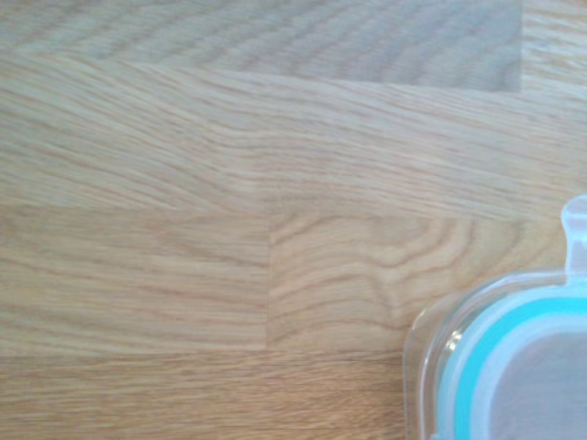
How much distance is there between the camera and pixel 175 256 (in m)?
0.20

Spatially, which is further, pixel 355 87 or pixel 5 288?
pixel 355 87

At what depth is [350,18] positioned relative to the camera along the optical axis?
0.21 metres

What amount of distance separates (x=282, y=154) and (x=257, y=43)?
4.1 cm

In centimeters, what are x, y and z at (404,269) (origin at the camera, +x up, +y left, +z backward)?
(-1.8, -4.0, -21.3)

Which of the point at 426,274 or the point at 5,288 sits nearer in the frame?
the point at 5,288

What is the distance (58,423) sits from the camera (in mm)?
188

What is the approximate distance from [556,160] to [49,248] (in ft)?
0.64

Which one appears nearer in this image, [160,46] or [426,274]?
[160,46]

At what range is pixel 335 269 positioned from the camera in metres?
0.21

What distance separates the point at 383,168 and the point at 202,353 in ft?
0.32

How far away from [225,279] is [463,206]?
0.10 metres

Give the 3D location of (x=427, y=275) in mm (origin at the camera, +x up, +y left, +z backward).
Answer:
(-20, -49, -215)

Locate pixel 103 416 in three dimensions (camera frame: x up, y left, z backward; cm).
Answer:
(-6.6, 6.8, -19.0)

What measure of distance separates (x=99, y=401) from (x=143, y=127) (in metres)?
0.10

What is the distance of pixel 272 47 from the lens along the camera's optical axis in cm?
20.3

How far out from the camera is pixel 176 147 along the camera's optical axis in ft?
0.64

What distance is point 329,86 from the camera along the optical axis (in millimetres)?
207

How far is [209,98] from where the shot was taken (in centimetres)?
19.8

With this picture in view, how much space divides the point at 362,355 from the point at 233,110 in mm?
104

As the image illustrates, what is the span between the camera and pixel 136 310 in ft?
0.63
